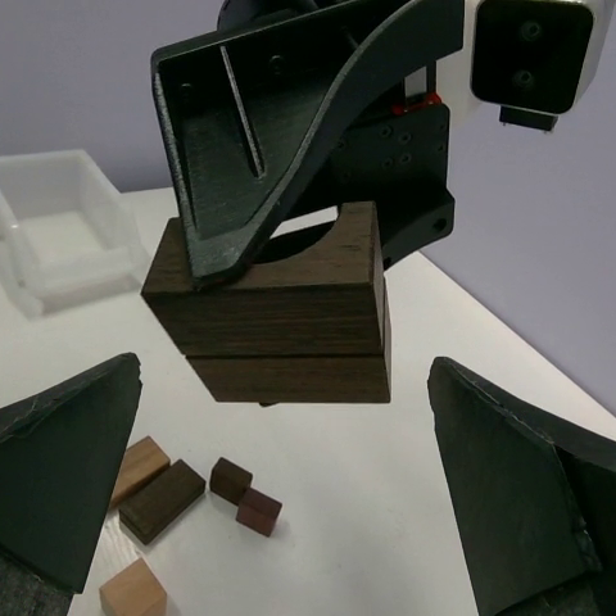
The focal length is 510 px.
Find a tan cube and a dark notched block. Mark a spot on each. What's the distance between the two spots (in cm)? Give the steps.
Tan cube: pixel (134, 593), depth ≈ 30.2 cm
Dark notched block: pixel (149, 512), depth ≈ 35.6 cm
Gap across the image ≈ 2.8 cm
Depth gap = 35.6 − 30.2 = 5.4 cm
Distance = √(gap across the image² + depth gap²) = √(2.8² + 5.4²) = 6.1 cm
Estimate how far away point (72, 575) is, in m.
0.11
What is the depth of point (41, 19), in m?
0.56
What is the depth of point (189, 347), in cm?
14.3
